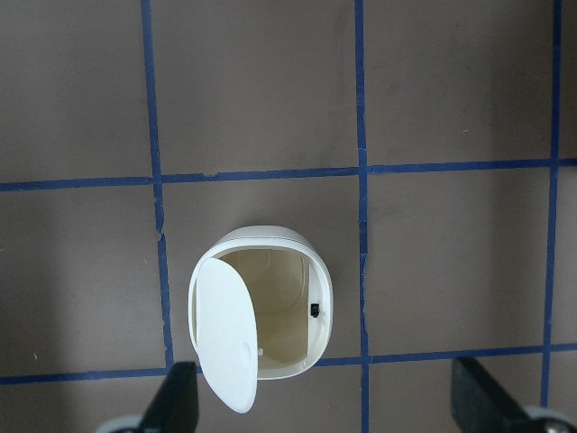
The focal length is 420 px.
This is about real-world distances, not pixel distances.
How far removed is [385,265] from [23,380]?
1.546 feet

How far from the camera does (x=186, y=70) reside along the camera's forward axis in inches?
18.68

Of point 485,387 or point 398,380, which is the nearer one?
point 485,387

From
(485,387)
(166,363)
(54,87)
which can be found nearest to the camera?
(485,387)

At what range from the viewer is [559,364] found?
54.2 cm

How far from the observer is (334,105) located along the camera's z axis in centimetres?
48.8

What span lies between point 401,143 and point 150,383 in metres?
0.429

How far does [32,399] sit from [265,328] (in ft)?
1.033

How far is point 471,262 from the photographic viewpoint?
0.520 m

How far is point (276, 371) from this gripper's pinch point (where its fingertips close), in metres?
0.245

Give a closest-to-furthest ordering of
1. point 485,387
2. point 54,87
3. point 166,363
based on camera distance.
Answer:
point 485,387 < point 54,87 < point 166,363

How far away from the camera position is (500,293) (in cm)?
52.7

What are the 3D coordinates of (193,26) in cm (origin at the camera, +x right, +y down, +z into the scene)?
(-11.3, -21.1, 46.9)

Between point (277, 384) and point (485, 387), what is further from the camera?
point (277, 384)

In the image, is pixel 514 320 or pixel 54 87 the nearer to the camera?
pixel 54 87

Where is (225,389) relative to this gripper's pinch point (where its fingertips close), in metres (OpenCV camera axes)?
(-0.065, 0.079, 0.170)

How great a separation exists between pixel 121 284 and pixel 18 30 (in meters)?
0.309

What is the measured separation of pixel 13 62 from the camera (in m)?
0.462

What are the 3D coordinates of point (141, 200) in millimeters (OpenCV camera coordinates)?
(-180, -15, 491)

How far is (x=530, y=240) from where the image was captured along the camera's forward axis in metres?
0.520

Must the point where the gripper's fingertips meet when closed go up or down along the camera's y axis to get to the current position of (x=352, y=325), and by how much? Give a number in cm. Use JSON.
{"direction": "down", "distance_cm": 8.0}

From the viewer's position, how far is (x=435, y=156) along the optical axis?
502 millimetres

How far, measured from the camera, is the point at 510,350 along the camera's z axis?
1.764ft

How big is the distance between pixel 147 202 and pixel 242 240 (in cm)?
17.4

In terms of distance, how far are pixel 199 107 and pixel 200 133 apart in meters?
0.030

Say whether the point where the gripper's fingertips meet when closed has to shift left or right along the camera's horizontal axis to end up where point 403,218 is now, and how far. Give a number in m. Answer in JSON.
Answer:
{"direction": "right", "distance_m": 0.123}

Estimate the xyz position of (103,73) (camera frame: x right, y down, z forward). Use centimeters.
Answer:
(-21.5, -15.8, 46.9)
